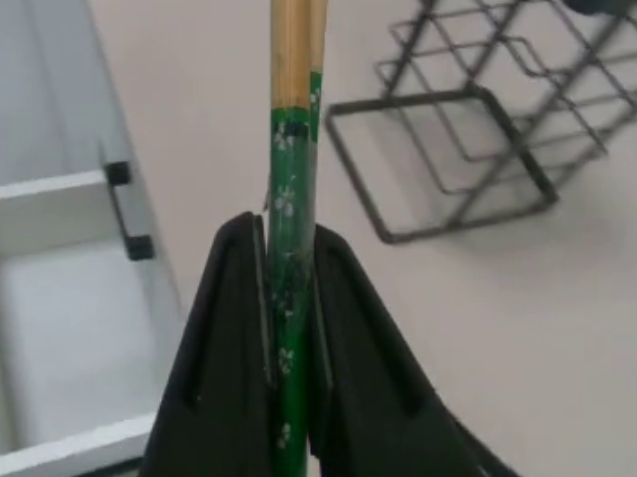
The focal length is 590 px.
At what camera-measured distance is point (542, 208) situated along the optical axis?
531 millimetres

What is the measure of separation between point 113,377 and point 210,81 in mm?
412

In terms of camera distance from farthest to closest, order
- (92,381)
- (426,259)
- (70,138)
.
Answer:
1. (70,138)
2. (92,381)
3. (426,259)

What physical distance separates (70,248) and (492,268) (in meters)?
0.55

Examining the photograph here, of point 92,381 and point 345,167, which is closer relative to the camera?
point 345,167

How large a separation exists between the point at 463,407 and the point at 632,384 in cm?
15.4

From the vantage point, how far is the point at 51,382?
0.67 meters

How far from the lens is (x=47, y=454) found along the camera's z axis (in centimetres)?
53.3

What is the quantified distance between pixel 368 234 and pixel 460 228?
0.09 metres

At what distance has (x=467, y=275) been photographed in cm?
46.1

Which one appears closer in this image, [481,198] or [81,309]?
[481,198]

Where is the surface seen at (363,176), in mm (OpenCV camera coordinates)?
(33, -48, 468)

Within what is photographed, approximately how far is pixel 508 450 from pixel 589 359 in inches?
4.47

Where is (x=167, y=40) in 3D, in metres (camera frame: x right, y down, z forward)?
(-0.124, -0.162, 0.469)

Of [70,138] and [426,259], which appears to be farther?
[70,138]

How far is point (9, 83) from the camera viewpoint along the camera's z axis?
125.9 cm

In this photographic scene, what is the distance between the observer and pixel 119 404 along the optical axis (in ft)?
2.23

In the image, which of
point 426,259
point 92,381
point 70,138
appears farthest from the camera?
point 70,138

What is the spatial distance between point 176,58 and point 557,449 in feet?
1.31

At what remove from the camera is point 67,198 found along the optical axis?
686 mm

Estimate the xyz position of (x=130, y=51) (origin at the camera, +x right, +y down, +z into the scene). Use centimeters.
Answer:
(-14.9, -14.8, 44.8)

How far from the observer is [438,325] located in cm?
42.6

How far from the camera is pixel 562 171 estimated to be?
56.7 centimetres
